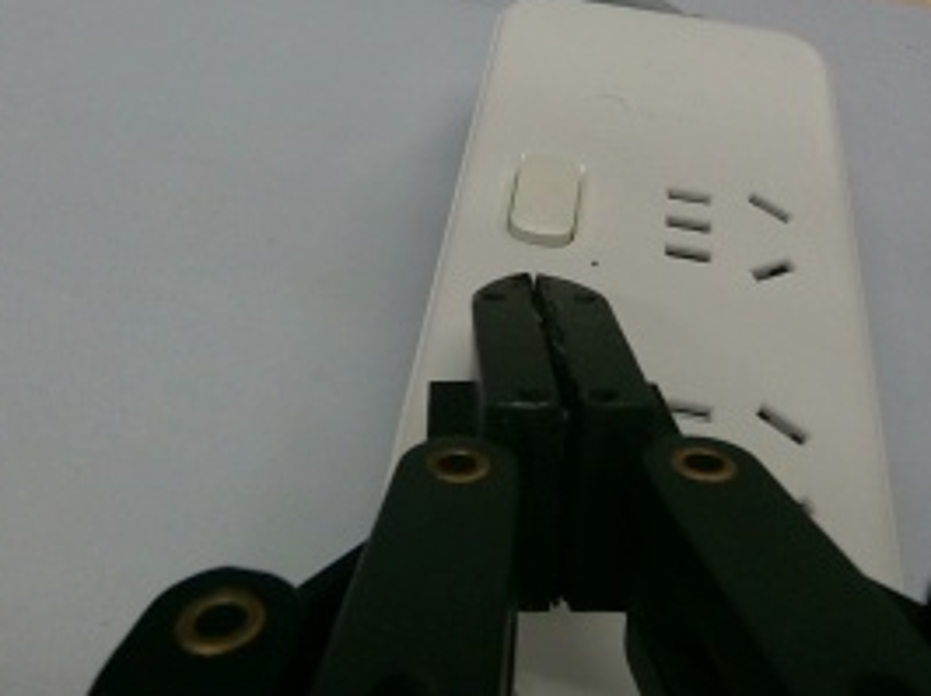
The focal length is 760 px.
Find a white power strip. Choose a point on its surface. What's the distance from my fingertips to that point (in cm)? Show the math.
Where the fingertips would meet: at (524, 337), depth ≈ 11.2 cm
White power strip: at (652, 187), depth ≈ 13.5 cm
Ahead = object depth − fingertip depth = 13.5 − 11.2 = 2.3 cm
Right of the fingertips ≈ 2.5 cm
Down from the fingertips ≈ -2.5 cm
Distance = √(ahead² + right² + down²) = √(2.3² + 2.5² + (-2.5)²) = 4.2 cm
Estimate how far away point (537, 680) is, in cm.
7.9
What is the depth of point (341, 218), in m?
0.16
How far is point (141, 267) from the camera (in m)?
0.15
